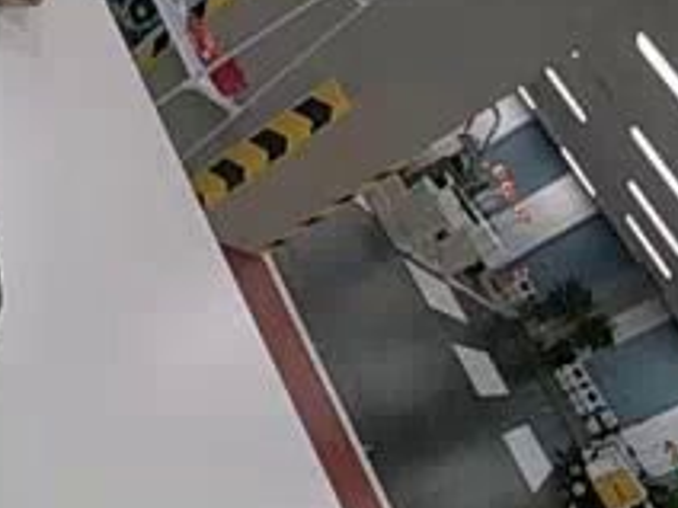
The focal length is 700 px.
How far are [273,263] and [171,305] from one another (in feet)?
9.717

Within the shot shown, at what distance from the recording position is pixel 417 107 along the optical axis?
8.802ft

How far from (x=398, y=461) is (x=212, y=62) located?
2.189m

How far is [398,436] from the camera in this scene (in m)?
3.747

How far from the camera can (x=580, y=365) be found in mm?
14176

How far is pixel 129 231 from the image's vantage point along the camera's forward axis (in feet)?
1.689

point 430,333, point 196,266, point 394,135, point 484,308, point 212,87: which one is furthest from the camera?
point 484,308

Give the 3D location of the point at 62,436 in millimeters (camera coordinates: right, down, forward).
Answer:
(-141, 93, 334)

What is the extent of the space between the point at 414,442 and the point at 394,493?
74.6cm

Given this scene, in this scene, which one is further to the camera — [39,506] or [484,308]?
[484,308]

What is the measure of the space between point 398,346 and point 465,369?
219.8 centimetres

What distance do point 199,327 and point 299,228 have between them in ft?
8.710

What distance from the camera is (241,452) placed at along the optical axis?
0.488 m

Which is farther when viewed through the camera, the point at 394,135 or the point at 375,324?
the point at 375,324

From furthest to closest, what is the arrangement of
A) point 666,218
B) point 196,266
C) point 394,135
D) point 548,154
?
point 548,154 → point 666,218 → point 394,135 → point 196,266

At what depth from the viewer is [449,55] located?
2473mm

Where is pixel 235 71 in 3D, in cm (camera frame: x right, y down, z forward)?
(-35.2, -60.8, 231.9)

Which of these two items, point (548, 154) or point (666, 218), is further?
point (548, 154)

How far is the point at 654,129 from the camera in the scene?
7.705 meters

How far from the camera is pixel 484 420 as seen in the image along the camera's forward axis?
20.219 ft

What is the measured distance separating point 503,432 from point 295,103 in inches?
199.38

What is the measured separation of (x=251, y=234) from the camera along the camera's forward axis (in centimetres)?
299.0

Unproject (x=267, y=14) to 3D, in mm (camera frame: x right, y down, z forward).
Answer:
(-268, -870, 2545)
